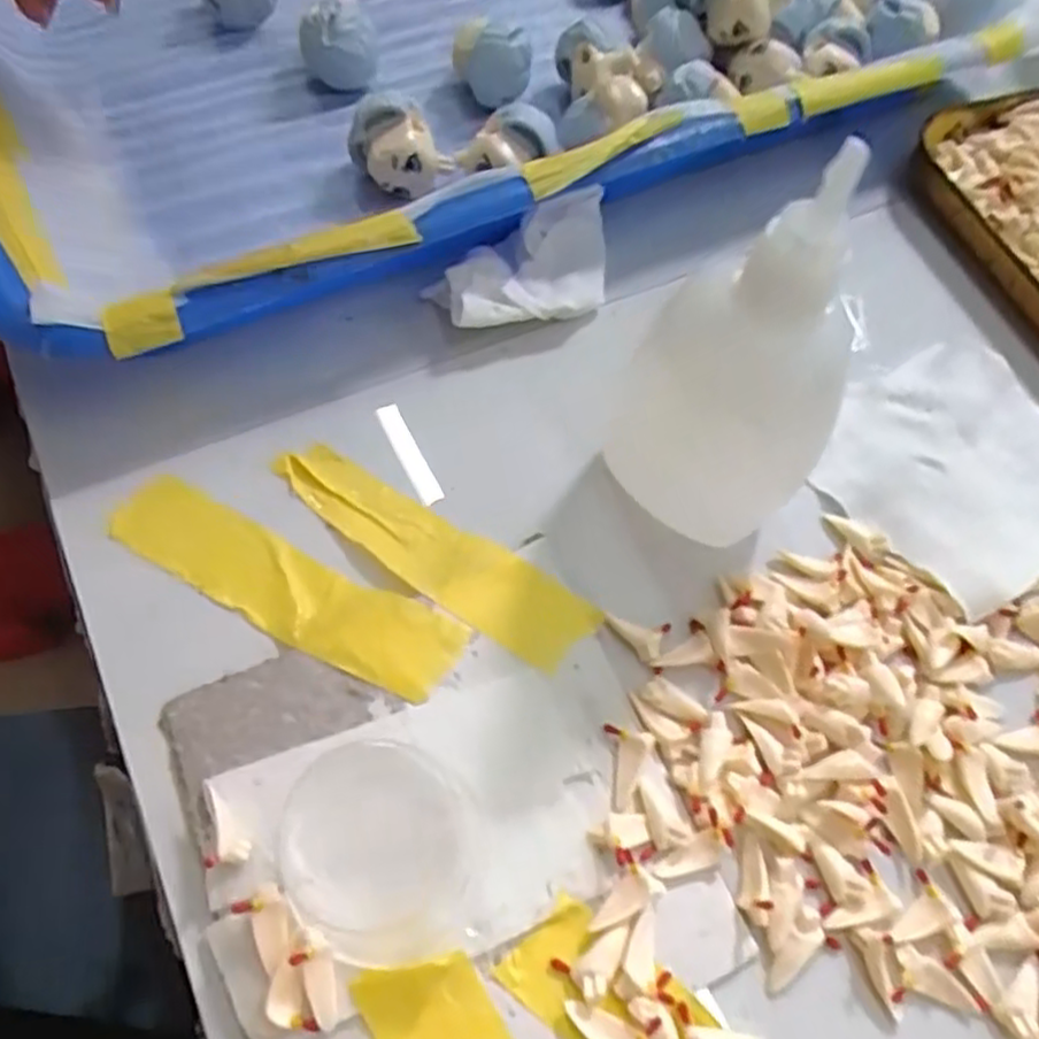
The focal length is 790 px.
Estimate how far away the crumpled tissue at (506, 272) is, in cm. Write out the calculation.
Edges: (421, 295), (602, 217)
True size ≈ 5.3 cm
Apparent size = √((602 − 421)² + (295 − 217)²) = 197 px
Depth = focal length × true size / apparent size = 790 × 5.3 / 197 = 21.3 cm
